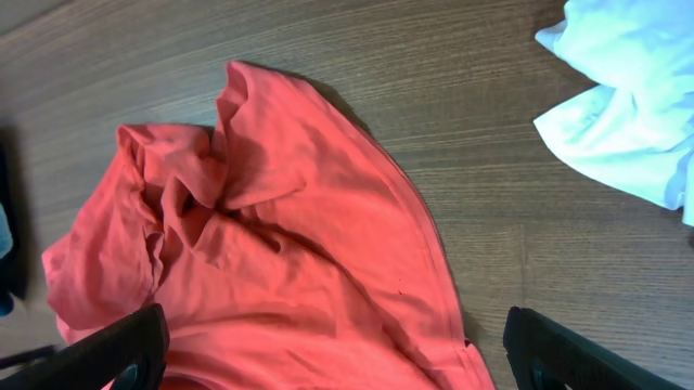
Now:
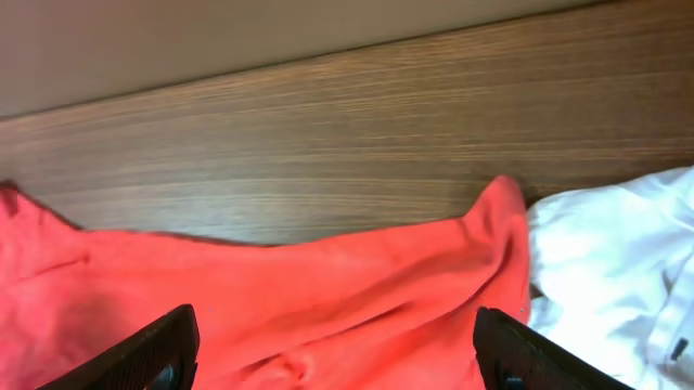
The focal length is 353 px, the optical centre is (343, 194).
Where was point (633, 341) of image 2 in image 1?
[691, 112]
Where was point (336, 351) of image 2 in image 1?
[387, 173]
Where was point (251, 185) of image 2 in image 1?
[287, 31]
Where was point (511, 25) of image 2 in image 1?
out of view
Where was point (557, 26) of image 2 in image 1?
out of view
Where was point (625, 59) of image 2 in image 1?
out of view
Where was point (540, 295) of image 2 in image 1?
[590, 88]
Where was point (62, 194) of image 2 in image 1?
[116, 77]
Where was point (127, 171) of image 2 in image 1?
[168, 42]
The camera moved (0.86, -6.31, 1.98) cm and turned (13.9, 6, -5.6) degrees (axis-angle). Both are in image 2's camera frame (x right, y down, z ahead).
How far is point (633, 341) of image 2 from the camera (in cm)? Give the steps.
Match in image 1: (691, 112)
Lens distortion: small
With the camera's turn undone = (691, 112) rotated by (-13.9, -6, 5.6) degrees = (622, 231)
Disparity in y = 231 − 341 = -110 px
Pixels from centre = 231 − 194 = 37 px
Depth = (focal length × move down − pixels from centre × move ahead) / disparity = (353 × (-6.31) − 37 × 1.98) / (-110) = (-2227.43 − 73.26) / (-110) = -2300.69 / (-110) = 20.9 cm
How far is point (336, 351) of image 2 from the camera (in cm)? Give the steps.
Match in image 1: (387, 173)
Lens distortion: small
With the camera's turn undone = (387, 173) rotated by (-13.9, -6, 5.6) degrees = (348, 262)
Disparity in y = 262 − 351 = -89 px
Pixels from centre = 262 − 194 = 68 px
Depth = (focal length × move down − pixels from centre × move ahead) / disparity = (353 × (-6.31) − 68 × 1.98) / (-89) = (-2227.43 − 134.64) / (-89) = -2362.07 / (-89) = 26.5 cm
